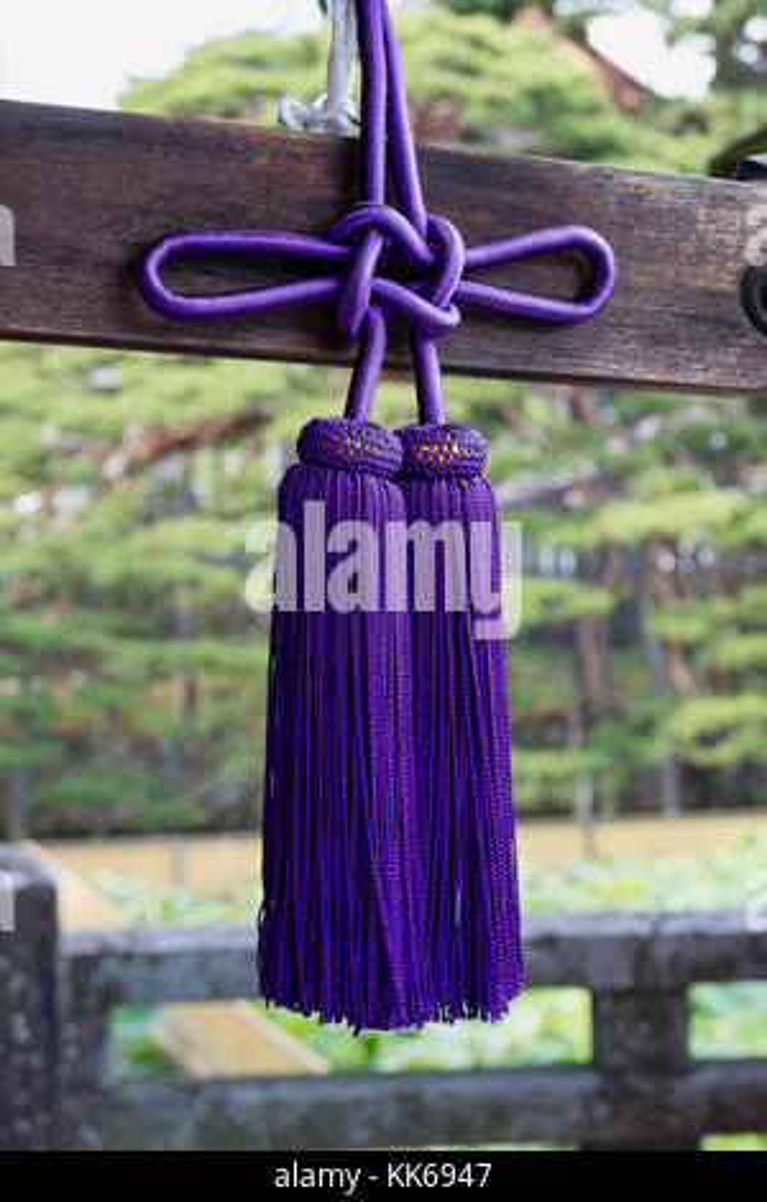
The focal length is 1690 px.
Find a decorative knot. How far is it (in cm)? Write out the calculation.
Location: (410, 246)
Opposite edges: (328, 234), (453, 292)
Apparent span = √((453 − 328)² + (292 − 234)²) = 138 px
Physical span ≈ 6.6 cm
Distance = focal length × physical span / apparent span = 1690 × 6.6 / 138 = 80.8 cm
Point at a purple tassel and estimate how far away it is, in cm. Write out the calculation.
Location: (341, 750)
Opposite edges: (336, 418), (356, 1026)
Apparent span = √((356 − 336)² + (1026 − 418)²) = 608 px
Physical span ≈ 27.6 cm
Distance = focal length × physical span / apparent span = 1690 × 27.6 / 608 = 76.7 cm
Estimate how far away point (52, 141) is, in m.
0.78
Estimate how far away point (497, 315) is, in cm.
85.7
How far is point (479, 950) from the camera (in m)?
0.78
